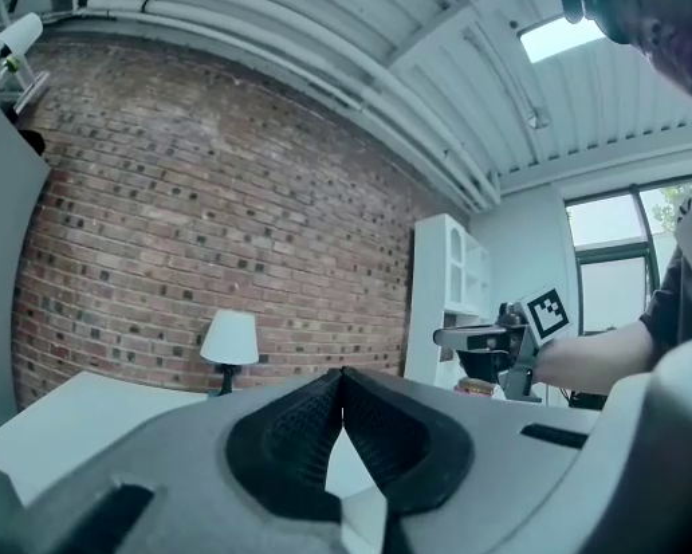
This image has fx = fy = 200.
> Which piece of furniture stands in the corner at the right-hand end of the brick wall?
A tall white cabinet with shelves
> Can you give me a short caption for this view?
A gripper's view of a brick-walled room
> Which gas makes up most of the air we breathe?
Nitrogen
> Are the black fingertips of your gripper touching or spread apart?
Touching at the tips
> Need the closer of the lamp near column 229, row 344 and the spot at pixel column 350, row 252 to the camera.
lamp near column 229, row 344
